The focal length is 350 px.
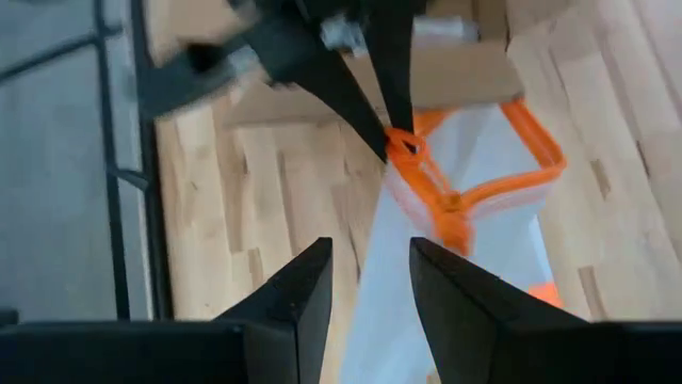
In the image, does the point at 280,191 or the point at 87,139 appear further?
the point at 87,139

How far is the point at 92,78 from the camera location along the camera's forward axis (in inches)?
71.15

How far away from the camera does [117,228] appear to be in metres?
1.621

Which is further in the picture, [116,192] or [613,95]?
[116,192]

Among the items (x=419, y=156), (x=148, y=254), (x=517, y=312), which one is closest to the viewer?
(x=517, y=312)

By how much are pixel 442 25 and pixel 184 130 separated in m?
0.382

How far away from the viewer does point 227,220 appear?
465 mm

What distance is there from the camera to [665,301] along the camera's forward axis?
33.0 centimetres

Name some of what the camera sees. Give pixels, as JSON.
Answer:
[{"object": "pouch", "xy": [481, 235]}]

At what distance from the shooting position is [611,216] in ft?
1.153

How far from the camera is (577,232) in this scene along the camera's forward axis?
1.172 ft

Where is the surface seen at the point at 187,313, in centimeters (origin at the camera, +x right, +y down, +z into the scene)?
(-21.0, 15.8, 46.2)

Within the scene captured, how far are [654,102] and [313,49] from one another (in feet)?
1.327

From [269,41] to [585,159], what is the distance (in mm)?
369

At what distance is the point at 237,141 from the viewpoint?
479mm

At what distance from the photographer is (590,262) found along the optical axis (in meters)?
0.350

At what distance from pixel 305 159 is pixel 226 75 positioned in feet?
0.962

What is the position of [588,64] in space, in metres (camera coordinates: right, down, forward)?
(0.271, -0.144, 0.377)
